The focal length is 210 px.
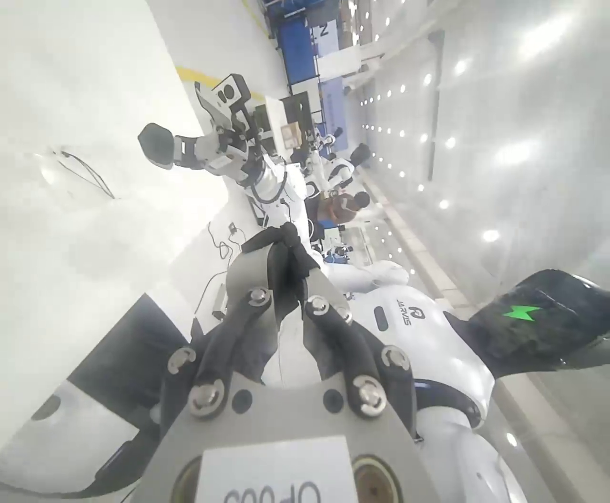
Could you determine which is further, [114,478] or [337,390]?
[114,478]

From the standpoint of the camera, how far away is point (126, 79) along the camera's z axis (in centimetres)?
48.1

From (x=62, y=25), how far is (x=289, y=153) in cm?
224.7

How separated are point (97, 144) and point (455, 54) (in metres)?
6.625

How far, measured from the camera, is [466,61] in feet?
13.667

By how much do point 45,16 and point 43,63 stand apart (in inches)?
3.43

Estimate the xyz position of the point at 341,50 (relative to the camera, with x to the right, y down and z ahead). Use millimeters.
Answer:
(1236, -5074, 5415)

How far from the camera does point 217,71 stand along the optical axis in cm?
230.4

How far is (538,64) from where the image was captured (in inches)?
123.88

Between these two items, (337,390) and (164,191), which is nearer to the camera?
(337,390)

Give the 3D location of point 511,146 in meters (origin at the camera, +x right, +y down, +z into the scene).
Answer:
(3.729, -1.773, 3.641)

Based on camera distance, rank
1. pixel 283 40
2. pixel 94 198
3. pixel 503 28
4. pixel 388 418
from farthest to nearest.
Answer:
pixel 283 40
pixel 503 28
pixel 94 198
pixel 388 418

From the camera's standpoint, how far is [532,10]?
312.7 cm

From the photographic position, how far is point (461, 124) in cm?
446.5

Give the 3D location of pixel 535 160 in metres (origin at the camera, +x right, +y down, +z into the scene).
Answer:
(3.804, -1.400, 3.333)

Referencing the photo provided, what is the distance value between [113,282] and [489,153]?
225.28 inches

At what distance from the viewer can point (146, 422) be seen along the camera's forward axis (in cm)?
72.0

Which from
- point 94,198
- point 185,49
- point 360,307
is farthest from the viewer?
point 185,49

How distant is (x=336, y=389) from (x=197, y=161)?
1.120 ft

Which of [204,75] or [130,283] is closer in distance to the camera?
[130,283]

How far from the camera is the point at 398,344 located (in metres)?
0.434

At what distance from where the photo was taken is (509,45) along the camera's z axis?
3465 mm

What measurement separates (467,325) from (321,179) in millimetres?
2001
